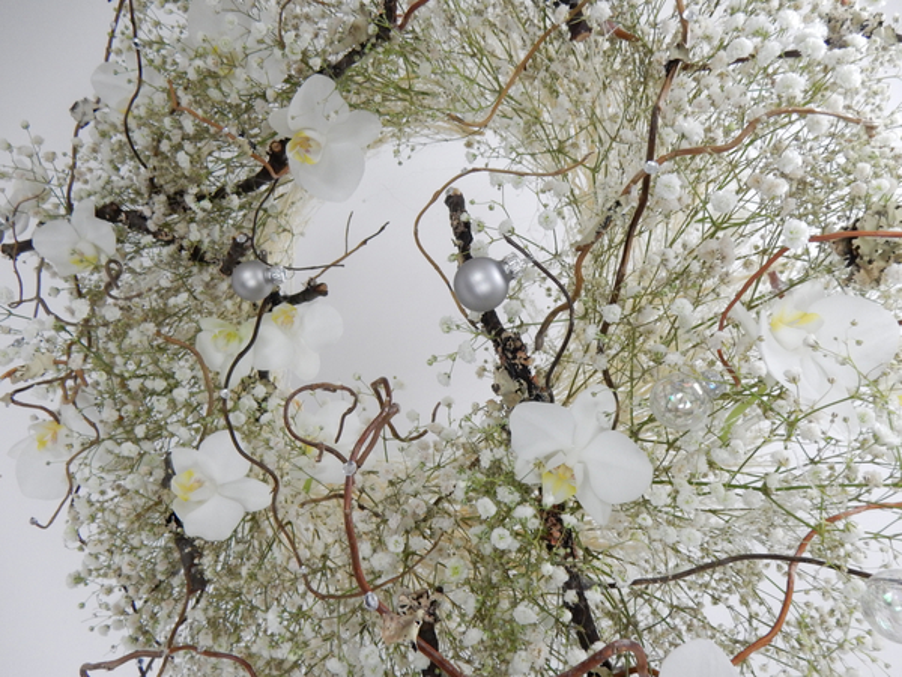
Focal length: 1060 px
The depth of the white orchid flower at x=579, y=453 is 20.8 in.
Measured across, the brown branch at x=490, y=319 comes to 0.4 in.
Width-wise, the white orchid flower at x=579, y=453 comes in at 3.0 in.
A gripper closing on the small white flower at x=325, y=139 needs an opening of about 2.8 in.
